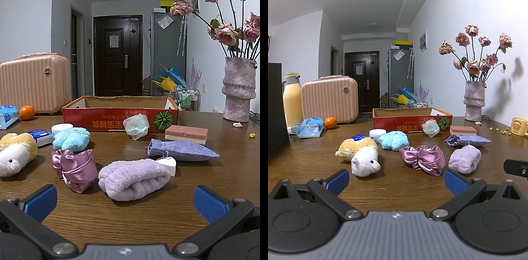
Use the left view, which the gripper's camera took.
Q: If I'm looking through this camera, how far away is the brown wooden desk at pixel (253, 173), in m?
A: 0.366
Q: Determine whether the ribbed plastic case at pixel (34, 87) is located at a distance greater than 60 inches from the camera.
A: Nope.
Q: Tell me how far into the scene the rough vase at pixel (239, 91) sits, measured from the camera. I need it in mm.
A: 685
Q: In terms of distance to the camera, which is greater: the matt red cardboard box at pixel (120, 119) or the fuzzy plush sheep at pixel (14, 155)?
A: matt red cardboard box
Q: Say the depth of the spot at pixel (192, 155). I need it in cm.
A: 39.8
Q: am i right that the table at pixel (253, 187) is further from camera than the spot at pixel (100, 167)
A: Nope.
